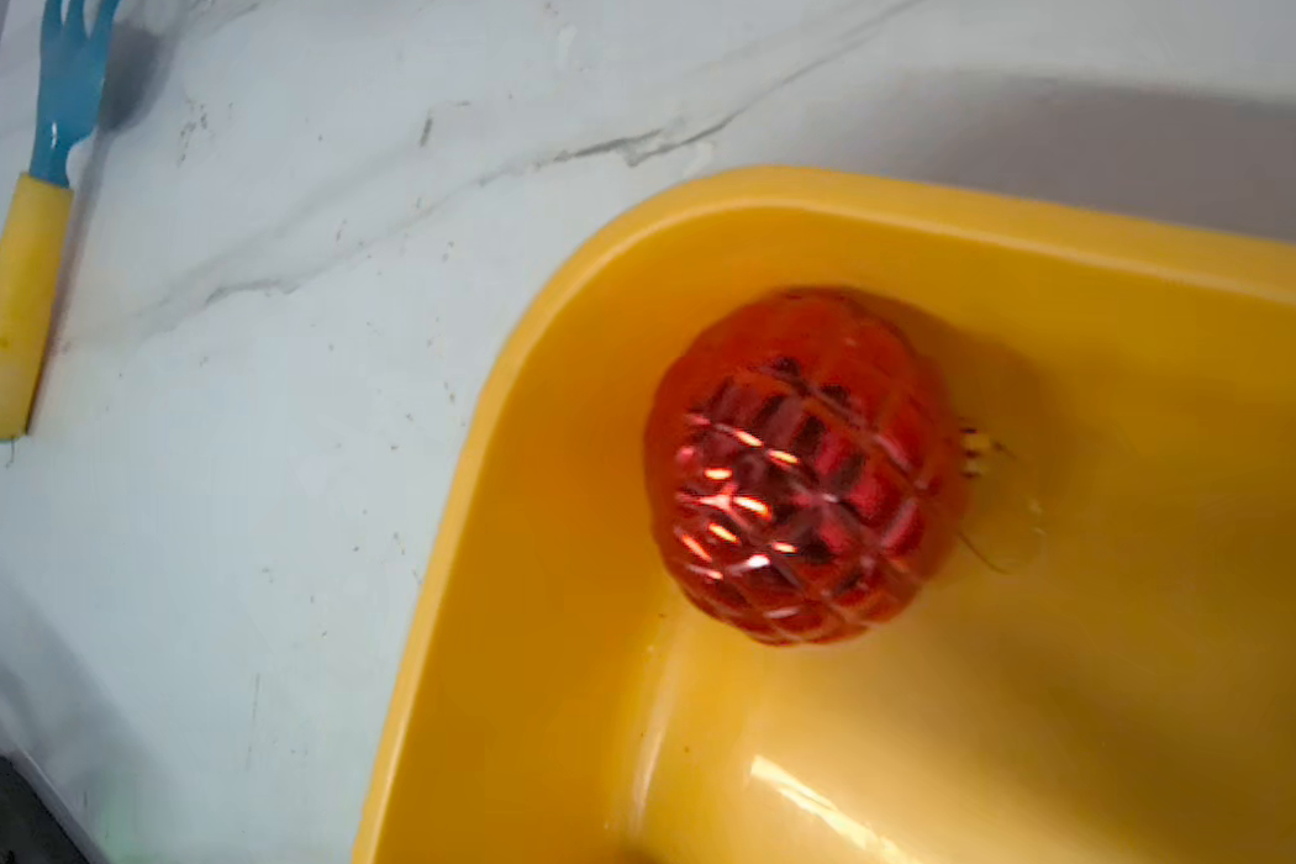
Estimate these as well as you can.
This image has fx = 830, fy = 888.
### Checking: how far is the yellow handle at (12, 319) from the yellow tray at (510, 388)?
Straight line: 30.8 cm.

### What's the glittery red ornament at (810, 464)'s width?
Looks like 5.5 cm.

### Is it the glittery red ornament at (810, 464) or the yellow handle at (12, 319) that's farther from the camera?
The yellow handle is the farther one.

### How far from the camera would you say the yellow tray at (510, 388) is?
Somewhere near 13.5 cm.

